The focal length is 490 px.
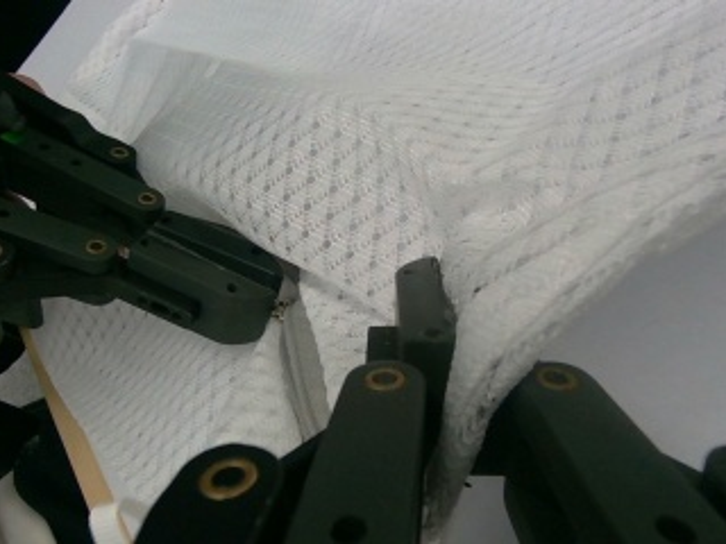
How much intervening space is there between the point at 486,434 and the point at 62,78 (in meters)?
0.41

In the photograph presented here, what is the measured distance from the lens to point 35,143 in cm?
15.6

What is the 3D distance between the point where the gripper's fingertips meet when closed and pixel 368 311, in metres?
0.02

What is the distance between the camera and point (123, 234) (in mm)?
156

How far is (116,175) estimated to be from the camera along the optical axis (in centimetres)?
15.7

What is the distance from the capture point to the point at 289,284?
0.518 feet

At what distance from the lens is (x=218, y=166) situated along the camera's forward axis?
16.4 centimetres

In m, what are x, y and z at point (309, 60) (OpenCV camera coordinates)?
(-0.024, -0.096, 0.225)

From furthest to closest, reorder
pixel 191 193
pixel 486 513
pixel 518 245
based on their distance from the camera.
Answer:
pixel 191 193
pixel 486 513
pixel 518 245

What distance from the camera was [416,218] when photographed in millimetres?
119

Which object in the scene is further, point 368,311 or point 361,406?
point 368,311

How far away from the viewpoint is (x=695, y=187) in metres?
0.08

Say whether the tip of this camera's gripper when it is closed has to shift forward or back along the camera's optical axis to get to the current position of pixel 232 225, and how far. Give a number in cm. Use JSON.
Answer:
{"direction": "forward", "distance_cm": 4.7}

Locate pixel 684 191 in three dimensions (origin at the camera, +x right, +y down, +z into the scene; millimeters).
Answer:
(53, -13, 78)

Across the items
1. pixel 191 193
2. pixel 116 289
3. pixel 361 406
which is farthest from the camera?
pixel 191 193

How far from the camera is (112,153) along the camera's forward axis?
0.17 metres

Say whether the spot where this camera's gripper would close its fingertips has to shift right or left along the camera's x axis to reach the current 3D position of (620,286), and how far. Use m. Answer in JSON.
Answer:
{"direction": "right", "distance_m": 0.050}

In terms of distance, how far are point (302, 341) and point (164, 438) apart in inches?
2.57

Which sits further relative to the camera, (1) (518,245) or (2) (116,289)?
(2) (116,289)

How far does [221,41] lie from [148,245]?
0.18 meters

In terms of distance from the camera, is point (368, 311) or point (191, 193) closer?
point (368, 311)

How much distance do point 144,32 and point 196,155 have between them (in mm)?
203

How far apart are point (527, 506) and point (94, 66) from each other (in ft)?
1.22

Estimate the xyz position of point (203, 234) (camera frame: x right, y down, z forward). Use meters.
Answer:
(-0.046, -0.011, 0.148)

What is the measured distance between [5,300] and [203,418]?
2.54 inches

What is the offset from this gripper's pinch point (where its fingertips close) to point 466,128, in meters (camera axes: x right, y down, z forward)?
(0.011, -0.046, 0.022)

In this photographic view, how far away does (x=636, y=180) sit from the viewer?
0.08 m
